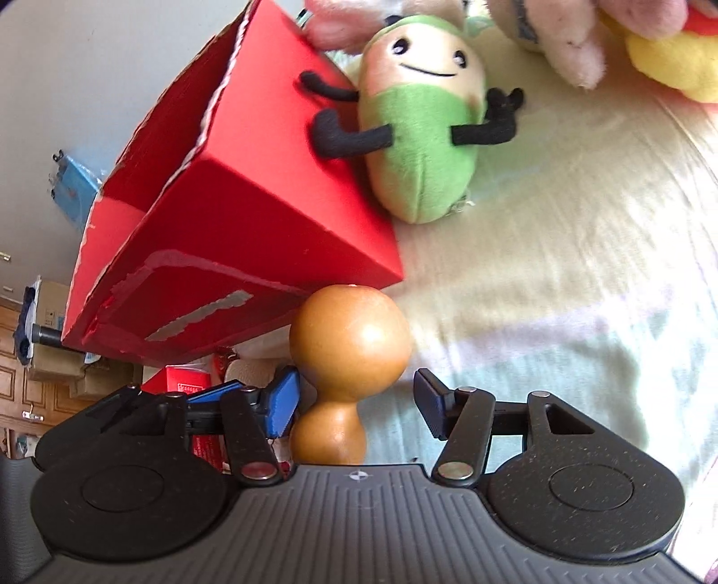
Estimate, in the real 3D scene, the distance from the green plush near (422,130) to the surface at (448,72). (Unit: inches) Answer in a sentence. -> The segment joining the green plush near (422,130) and the surface at (448,72) has a length of 1.6 in.
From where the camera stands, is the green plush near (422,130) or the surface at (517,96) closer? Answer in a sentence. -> Of the green plush near (422,130) and the surface at (517,96), the shallower in depth is the green plush near (422,130).
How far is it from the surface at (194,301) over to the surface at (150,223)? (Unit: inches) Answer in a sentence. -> The surface at (194,301) and the surface at (150,223) are 3.0 in apart.
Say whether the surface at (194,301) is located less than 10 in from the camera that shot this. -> Yes
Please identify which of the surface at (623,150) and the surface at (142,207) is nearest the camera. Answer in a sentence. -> For the surface at (623,150) versus the surface at (142,207), closer to the camera is the surface at (623,150).
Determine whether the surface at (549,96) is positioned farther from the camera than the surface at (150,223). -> Yes
